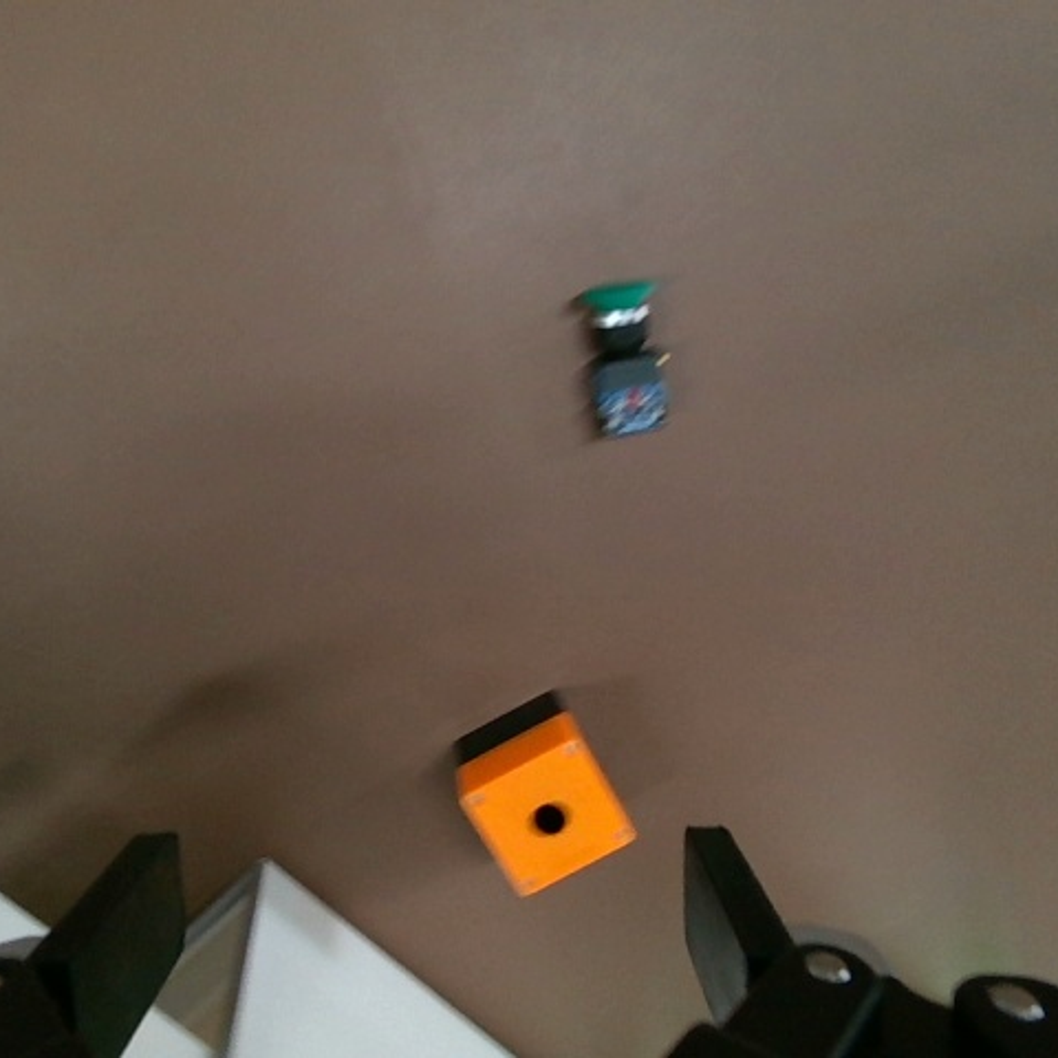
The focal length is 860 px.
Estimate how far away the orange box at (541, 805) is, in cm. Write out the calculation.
Physical size ~ 9.6 cm
Edge pixels: (495, 721), (576, 869)
Size in pixels = sqrt((576 - 495)**2 + (869 - 721)**2) = 169 px
Distance from the camera = focal length * physical size / size in pixels = 860 * 9.6 / 169 = 48.9 cm
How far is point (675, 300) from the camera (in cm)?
47.1
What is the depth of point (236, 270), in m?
0.443
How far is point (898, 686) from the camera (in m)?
0.554
